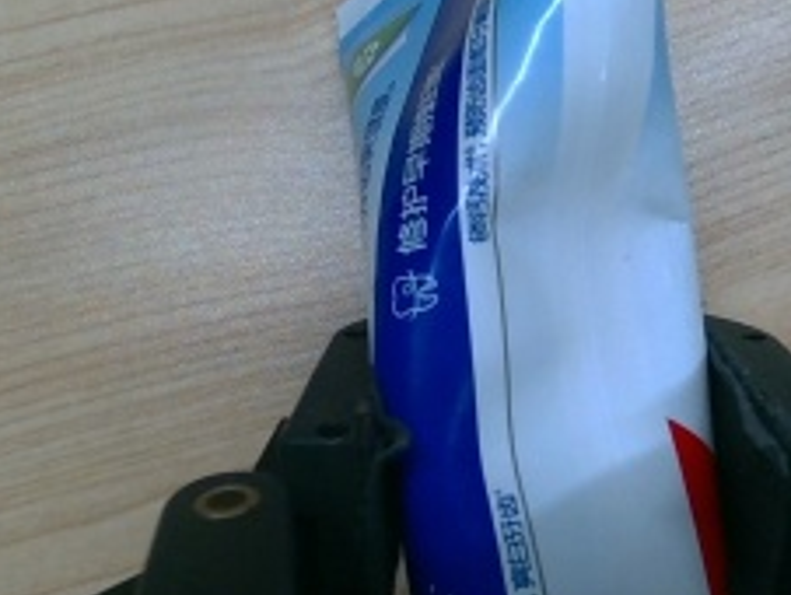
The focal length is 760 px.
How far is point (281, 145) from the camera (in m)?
0.121
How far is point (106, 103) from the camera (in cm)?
12.4
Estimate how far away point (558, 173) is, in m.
0.068
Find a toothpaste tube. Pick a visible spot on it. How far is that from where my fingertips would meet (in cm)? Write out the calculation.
Where the fingertips would meet: pixel (537, 383), depth ~ 11.4 cm
Toothpaste tube: pixel (537, 330), depth ~ 6.7 cm
Forward = object depth - fingertip depth = 6.7 - 11.4 = -4.7 cm
Right of the fingertips ~ -0.4 cm
Down from the fingertips ~ -0.8 cm
Straight-line distance = sqrt(forward**2 + right**2 + down**2) = sqrt((-4.7)**2 + (-0.4)**2 + (-0.8)**2) = 4.8 cm
